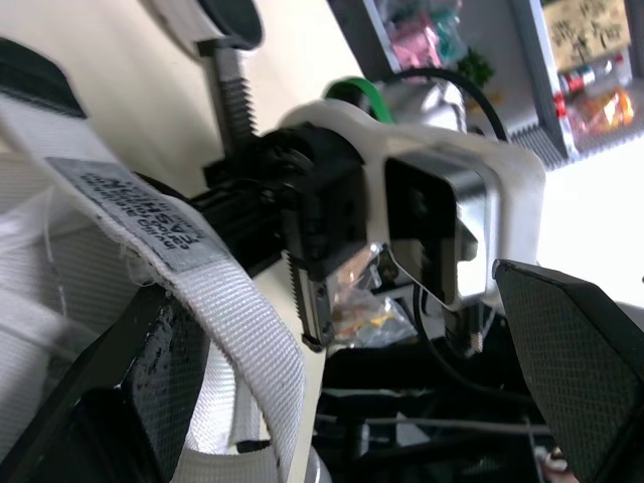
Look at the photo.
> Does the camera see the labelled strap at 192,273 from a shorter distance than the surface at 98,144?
Yep.
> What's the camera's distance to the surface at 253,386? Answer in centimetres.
6.9 cm.
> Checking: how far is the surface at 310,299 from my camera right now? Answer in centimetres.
15.4 cm.
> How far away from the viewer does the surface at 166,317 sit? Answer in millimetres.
68 mm.
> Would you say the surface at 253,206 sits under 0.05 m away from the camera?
Nope.
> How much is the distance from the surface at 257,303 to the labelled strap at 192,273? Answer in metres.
0.014 m.
